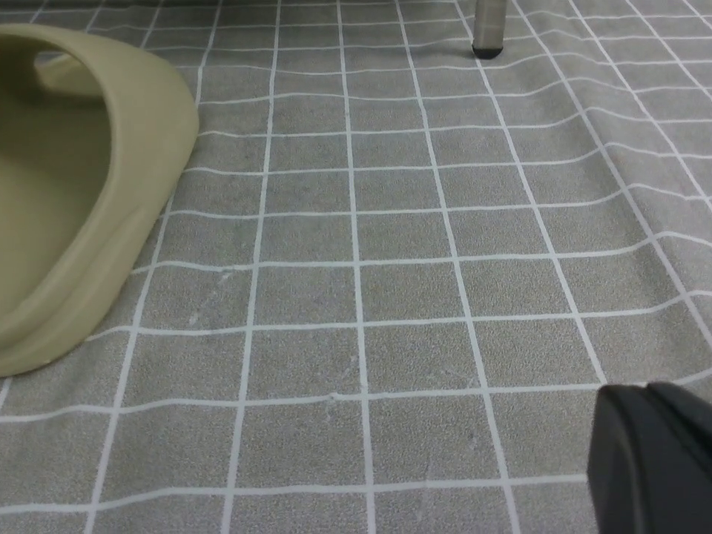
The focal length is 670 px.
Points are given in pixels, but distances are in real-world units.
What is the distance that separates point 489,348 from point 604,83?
24.4 cm

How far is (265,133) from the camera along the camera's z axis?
406 mm

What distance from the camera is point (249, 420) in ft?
0.830

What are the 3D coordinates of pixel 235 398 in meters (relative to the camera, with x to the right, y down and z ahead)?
(-0.047, 0.051, 0.261)

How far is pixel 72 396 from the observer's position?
0.263m

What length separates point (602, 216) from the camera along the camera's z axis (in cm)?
34.1

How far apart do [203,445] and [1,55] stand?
226 millimetres

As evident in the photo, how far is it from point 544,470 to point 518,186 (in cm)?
17.3

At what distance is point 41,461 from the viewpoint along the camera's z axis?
0.796ft

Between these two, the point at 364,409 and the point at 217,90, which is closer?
the point at 364,409

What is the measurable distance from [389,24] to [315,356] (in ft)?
1.086

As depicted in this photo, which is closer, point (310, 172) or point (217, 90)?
point (310, 172)

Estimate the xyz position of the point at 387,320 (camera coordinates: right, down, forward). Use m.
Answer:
(0.014, 0.023, 0.291)

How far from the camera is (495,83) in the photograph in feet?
1.471

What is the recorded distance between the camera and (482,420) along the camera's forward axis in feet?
0.824

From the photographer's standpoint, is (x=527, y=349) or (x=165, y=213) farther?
(x=165, y=213)

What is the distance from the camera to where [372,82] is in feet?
1.478

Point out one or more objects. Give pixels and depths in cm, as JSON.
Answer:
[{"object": "rack leg", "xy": [489, 30], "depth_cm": 46.4}]
